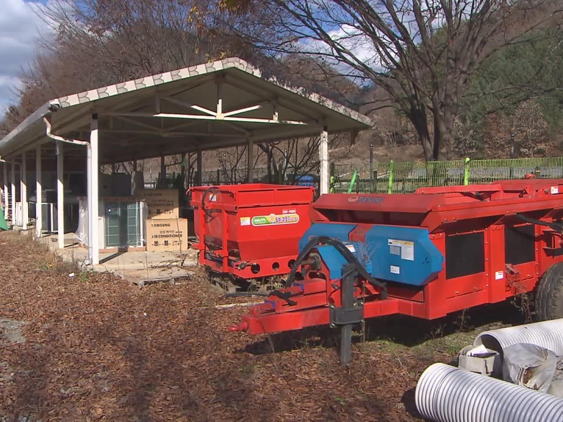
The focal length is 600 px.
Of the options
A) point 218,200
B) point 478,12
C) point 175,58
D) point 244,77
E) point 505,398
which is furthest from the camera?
point 175,58

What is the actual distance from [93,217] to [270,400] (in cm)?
682

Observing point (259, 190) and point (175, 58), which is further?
point (175, 58)

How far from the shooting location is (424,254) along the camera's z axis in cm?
518

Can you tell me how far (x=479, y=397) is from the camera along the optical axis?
3932mm

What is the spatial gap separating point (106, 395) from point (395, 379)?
7.84 feet

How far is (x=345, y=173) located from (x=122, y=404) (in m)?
11.6

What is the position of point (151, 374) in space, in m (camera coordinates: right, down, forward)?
(-1.15, 1.45, 5.35)

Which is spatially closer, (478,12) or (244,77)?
(244,77)

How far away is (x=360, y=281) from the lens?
5.57 metres

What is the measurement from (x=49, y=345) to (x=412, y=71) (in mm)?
11170

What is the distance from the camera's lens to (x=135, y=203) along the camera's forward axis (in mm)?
13137

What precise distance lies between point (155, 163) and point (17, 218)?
34.4 m

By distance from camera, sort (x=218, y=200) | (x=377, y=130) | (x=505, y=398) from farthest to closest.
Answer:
(x=377, y=130), (x=218, y=200), (x=505, y=398)

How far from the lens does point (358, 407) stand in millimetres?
4515

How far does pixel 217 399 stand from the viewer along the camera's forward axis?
15.4ft

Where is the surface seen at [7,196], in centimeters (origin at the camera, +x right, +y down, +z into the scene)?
(-1088, -60, 2432)

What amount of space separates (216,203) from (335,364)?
4.22 meters

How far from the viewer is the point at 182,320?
24.0 feet

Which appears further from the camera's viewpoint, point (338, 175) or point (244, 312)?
point (338, 175)

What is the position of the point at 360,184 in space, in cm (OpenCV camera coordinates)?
(193, -65, 1460)

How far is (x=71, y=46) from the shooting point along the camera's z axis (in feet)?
83.7

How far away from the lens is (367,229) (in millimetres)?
5894
